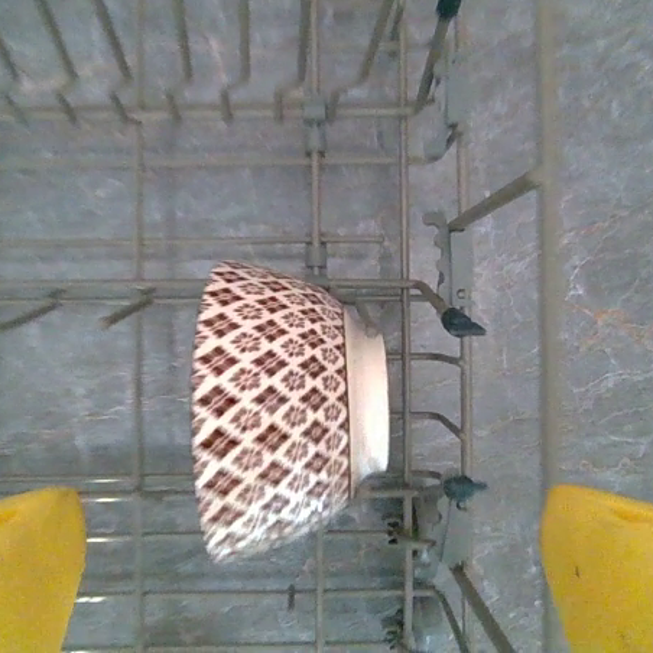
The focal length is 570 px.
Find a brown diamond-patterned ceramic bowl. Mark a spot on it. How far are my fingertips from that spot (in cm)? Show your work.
Where the fingertips would meet: pixel (312, 514), depth ≈ 9.3 cm
Brown diamond-patterned ceramic bowl: pixel (276, 429), depth ≈ 17.3 cm
Forward = object depth - fingertip depth = 17.3 - 9.3 = 8.0 cm
Right of the fingertips ≈ -1.1 cm
Down from the fingertips ≈ 0.4 cm
Total distance = √(forward² + right² + down²) = √(8.0² + (-1.1)² + 0.4²) = 8.1 cm
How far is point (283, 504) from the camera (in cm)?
18.1
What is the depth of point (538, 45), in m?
0.323
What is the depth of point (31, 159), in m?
0.315
